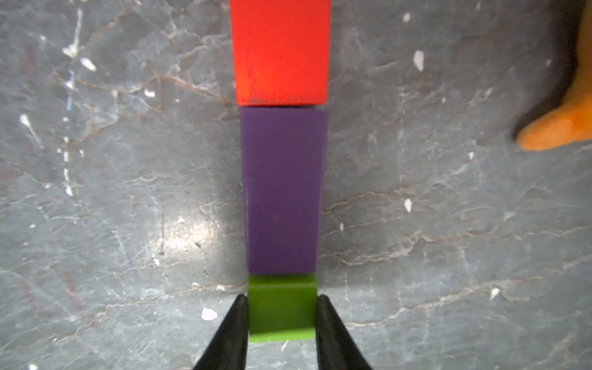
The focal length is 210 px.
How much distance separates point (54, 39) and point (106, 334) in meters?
0.124

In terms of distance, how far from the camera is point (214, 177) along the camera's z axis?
0.087 meters

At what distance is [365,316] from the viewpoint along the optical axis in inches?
4.54

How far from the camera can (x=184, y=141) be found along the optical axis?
0.082 metres

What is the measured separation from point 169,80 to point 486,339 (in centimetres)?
21.4

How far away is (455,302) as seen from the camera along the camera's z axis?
11.7 centimetres

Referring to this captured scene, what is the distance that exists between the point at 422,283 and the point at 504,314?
0.061m

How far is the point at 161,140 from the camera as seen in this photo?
3.22 inches

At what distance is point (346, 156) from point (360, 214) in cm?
2.7

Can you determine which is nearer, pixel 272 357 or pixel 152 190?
pixel 152 190

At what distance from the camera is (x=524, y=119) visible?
0.090m

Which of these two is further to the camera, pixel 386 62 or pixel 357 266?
pixel 357 266

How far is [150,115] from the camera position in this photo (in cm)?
7.9

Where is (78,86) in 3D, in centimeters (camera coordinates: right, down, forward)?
(-7.5, -3.3, 7.5)

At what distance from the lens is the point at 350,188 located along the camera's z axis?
93mm

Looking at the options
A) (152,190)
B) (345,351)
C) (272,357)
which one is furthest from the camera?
(272,357)

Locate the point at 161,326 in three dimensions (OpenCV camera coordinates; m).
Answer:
(-0.065, 0.068, 0.107)

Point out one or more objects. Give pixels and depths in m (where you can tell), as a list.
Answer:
- purple block [284,191]
- green square block [281,316]: 0.085 m
